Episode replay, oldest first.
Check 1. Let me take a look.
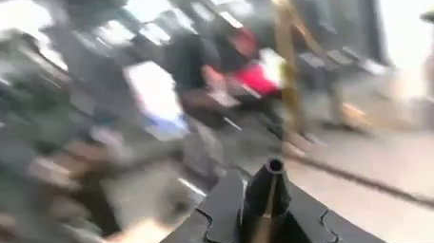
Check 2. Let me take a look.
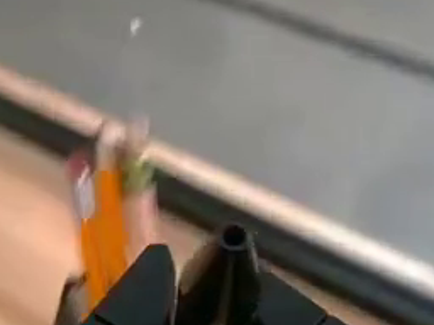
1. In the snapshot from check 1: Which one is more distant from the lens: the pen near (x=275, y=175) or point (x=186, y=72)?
point (x=186, y=72)
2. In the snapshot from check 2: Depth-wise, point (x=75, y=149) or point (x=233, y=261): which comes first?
point (x=233, y=261)
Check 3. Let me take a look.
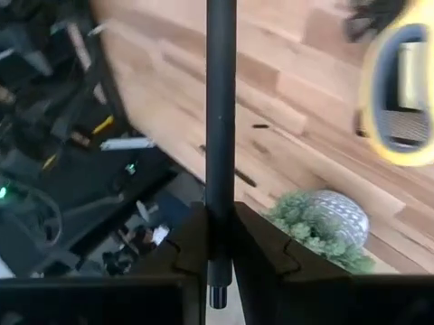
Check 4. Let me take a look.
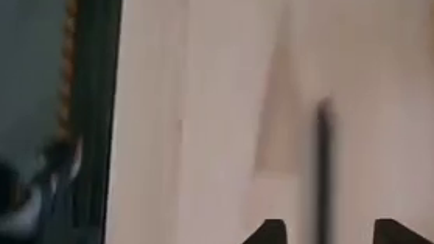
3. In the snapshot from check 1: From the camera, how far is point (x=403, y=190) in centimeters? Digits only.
201
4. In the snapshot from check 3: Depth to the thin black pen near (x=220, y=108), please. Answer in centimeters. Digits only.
9
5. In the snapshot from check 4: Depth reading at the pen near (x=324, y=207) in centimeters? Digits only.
30
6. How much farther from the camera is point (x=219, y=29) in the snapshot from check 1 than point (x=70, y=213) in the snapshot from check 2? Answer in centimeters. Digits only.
303
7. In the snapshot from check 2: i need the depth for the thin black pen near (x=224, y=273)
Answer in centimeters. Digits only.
7
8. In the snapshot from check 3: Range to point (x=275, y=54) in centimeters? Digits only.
34
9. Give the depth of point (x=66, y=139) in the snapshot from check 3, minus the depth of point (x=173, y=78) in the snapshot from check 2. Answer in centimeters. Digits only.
-124
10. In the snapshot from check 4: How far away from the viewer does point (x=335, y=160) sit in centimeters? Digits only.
31
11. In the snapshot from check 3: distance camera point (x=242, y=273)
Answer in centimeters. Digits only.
8
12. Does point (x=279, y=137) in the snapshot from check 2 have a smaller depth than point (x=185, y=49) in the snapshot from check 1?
yes
